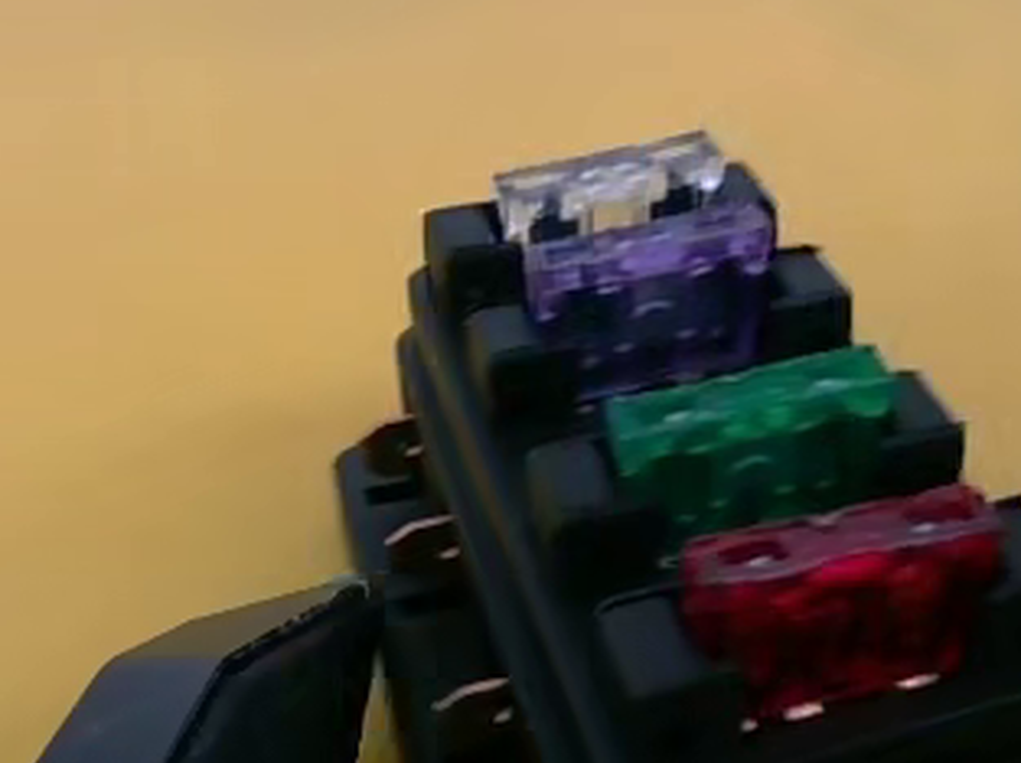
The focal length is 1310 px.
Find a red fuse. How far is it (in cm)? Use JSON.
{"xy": [836, 595], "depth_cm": 8.4}
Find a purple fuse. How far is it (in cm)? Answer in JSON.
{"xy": [650, 282], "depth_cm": 10.6}
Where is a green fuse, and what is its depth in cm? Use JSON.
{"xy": [751, 435], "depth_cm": 9.1}
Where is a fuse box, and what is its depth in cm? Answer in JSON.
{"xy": [732, 722], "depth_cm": 8.5}
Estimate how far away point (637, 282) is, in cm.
10.5
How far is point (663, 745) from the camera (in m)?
0.08
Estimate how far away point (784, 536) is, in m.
0.09
